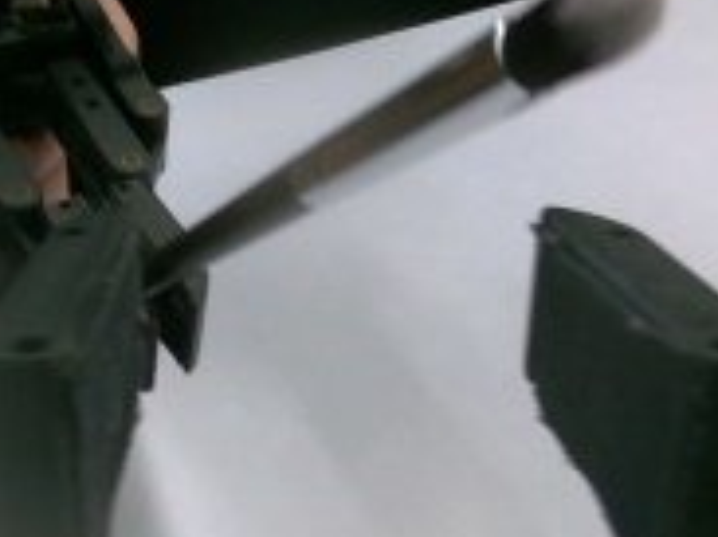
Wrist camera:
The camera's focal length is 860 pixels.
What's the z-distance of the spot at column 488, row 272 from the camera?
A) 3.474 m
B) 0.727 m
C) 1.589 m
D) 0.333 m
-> D
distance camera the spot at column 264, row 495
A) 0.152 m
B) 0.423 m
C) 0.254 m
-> C
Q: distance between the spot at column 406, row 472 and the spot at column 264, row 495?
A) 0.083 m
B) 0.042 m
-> B
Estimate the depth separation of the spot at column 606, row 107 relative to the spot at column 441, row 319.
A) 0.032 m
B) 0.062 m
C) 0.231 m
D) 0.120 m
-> D
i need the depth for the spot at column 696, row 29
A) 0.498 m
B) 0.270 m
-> A
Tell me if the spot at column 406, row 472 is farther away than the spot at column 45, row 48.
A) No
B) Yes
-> B
